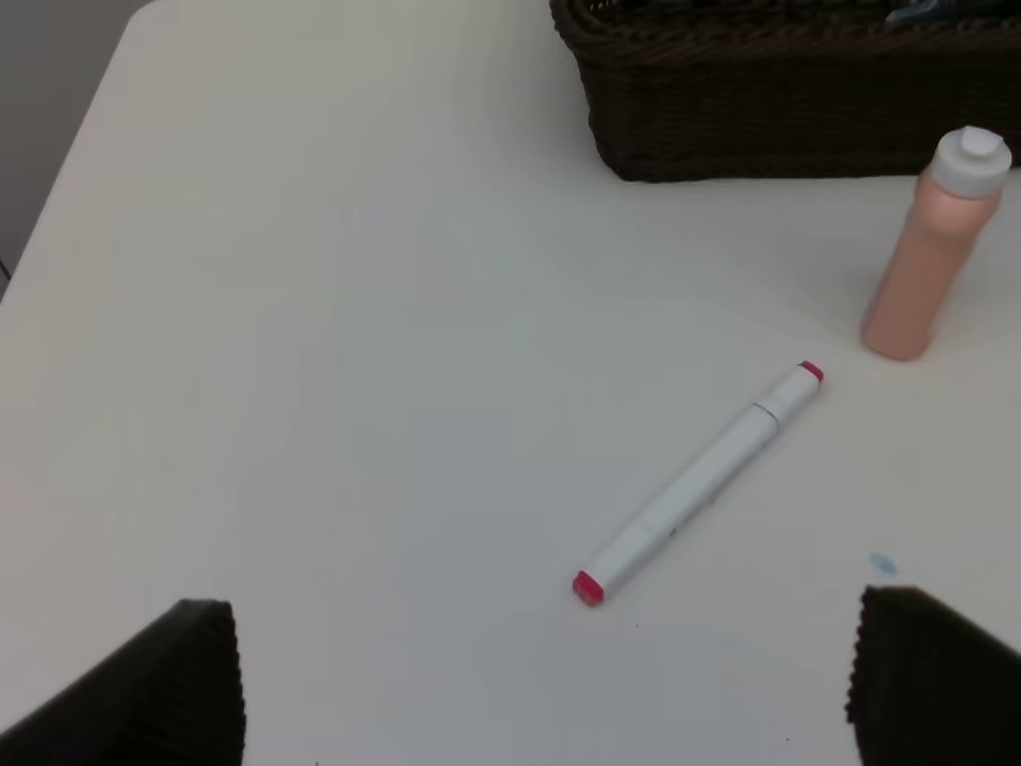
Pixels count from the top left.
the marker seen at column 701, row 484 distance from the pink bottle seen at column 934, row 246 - 0.127 m.
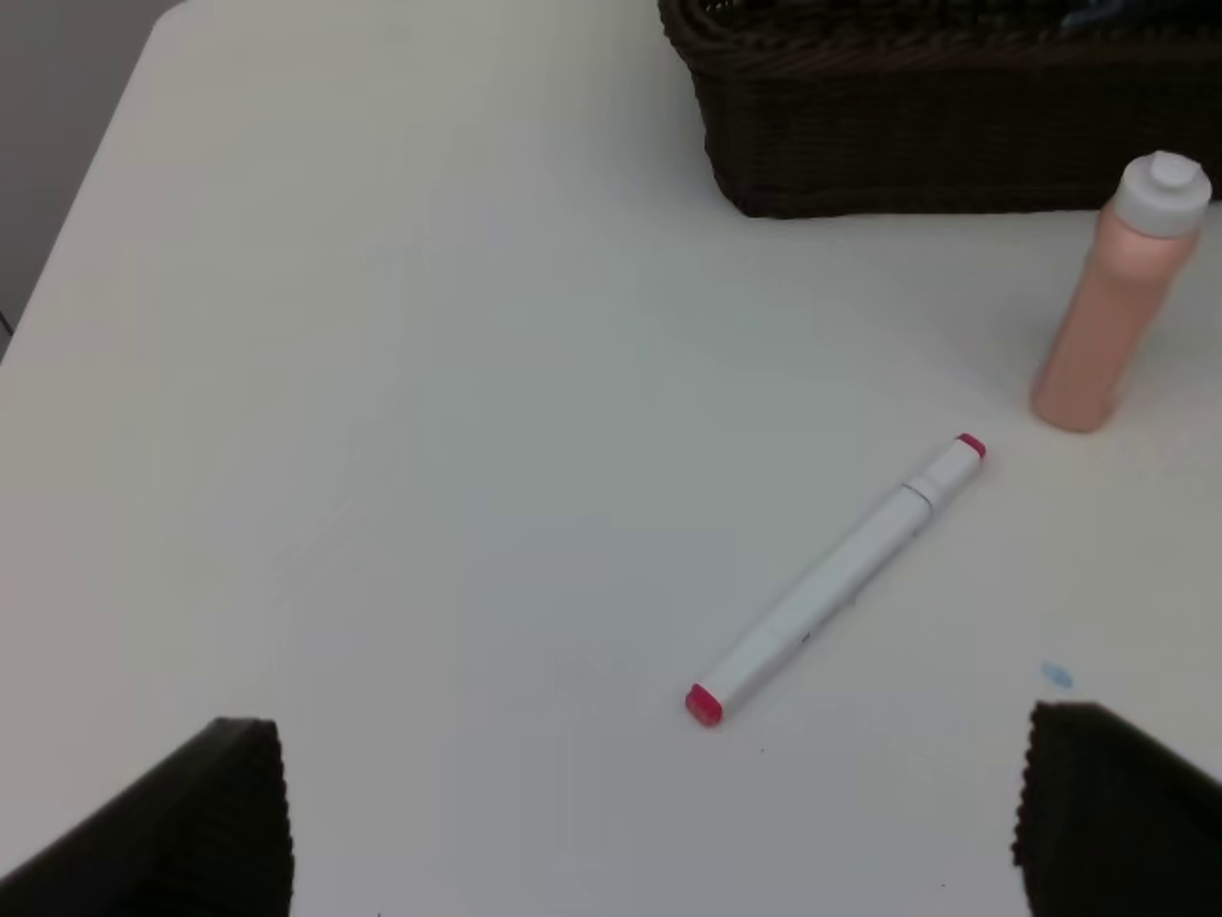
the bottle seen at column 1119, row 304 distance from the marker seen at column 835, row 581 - 0.141 m.
